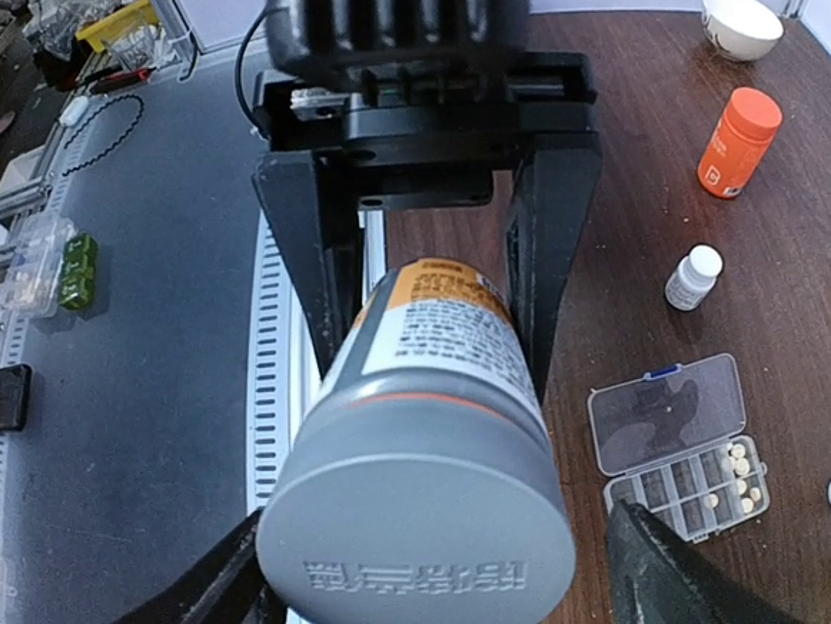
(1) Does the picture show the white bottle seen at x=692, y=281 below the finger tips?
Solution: no
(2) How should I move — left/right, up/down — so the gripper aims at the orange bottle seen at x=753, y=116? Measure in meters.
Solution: 0.268 metres to the right, then 0.076 metres up
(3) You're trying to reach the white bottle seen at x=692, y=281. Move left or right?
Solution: right
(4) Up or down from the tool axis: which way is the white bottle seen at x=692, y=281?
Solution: down
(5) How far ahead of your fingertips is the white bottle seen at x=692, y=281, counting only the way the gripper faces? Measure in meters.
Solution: 0.255 metres
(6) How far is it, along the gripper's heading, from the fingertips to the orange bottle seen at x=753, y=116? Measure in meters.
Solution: 0.310 metres
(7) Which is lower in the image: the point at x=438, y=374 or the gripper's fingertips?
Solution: the gripper's fingertips
